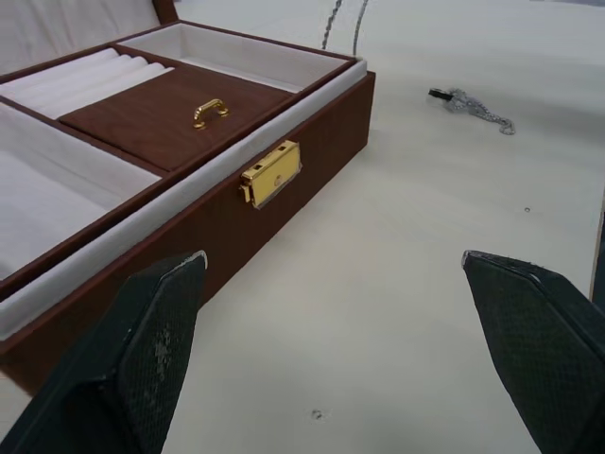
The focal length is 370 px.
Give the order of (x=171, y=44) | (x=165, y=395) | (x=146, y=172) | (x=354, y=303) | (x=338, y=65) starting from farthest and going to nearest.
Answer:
(x=171, y=44) → (x=338, y=65) → (x=354, y=303) → (x=146, y=172) → (x=165, y=395)

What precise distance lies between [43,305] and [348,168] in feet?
0.595

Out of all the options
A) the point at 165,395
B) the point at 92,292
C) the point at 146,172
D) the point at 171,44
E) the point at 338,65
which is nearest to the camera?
the point at 165,395

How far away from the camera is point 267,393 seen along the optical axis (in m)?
0.135

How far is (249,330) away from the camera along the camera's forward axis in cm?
15.5

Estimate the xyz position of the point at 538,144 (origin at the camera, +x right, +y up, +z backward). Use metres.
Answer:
(0.164, 0.057, -0.259)

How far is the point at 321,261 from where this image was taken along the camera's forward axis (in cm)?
18.3

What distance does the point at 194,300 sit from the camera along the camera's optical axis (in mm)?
91

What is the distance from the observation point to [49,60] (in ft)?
0.789

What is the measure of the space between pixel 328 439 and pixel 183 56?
0.927 ft

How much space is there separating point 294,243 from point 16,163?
0.138m

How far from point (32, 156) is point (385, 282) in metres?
0.177

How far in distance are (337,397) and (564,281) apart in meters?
0.090

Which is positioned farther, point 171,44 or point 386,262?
point 171,44

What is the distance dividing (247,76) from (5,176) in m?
0.165

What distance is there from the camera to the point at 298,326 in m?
0.156

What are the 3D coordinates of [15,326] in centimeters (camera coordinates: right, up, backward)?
(-7.8, -2.7, -9.9)

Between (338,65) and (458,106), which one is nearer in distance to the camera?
(338,65)

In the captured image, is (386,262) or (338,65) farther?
(338,65)

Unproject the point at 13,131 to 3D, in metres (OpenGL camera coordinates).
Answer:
(-0.143, 0.046, -0.181)

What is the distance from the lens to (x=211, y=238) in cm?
15.0

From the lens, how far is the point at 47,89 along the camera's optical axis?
203mm

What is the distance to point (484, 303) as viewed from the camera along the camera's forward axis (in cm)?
8.9
